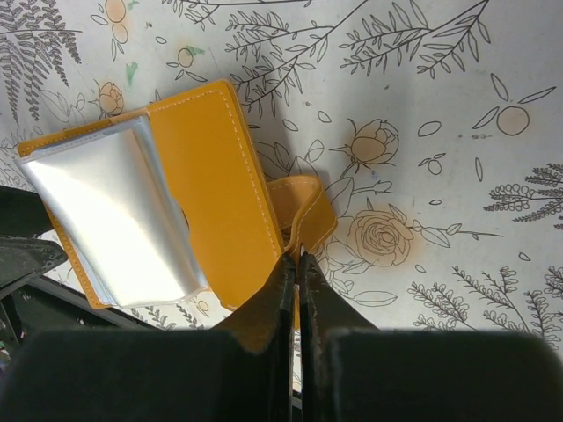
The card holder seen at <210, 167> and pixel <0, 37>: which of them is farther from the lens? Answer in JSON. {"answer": "pixel <0, 37>"}
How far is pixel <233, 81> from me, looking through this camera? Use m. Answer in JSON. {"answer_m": 0.16}
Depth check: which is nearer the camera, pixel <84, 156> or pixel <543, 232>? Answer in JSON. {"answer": "pixel <543, 232>"}
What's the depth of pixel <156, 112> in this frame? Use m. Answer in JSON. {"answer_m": 0.15}
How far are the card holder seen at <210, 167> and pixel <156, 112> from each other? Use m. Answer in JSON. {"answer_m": 0.03}
